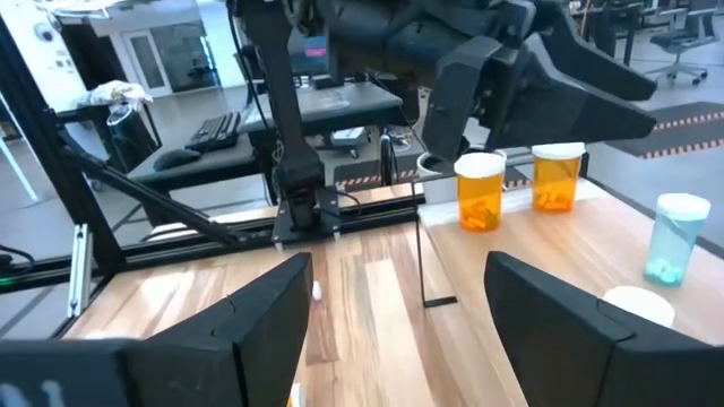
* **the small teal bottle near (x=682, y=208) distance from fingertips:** 9.2 in.
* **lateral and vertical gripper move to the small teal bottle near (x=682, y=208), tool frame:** Right 7.7 in; down 1.2 in.
